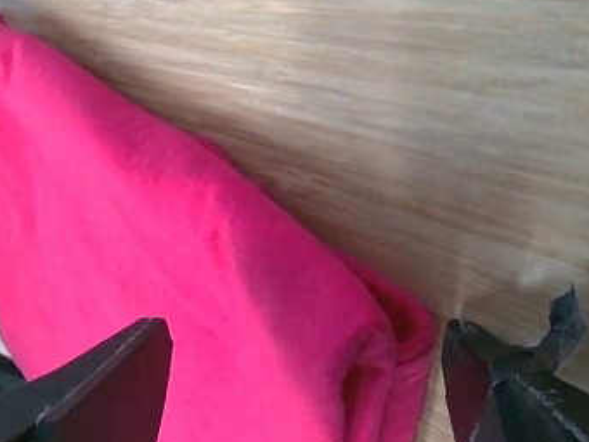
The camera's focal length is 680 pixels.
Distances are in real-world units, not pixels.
point [160, 397] distance from point [92, 364] ... 3.3 cm
depth at point [288, 285] ... 14.9 cm
point [300, 110] → point [385, 351] length ... 6.0 cm
point [562, 205] vs point [160, 397] closest ... Point [562, 205]
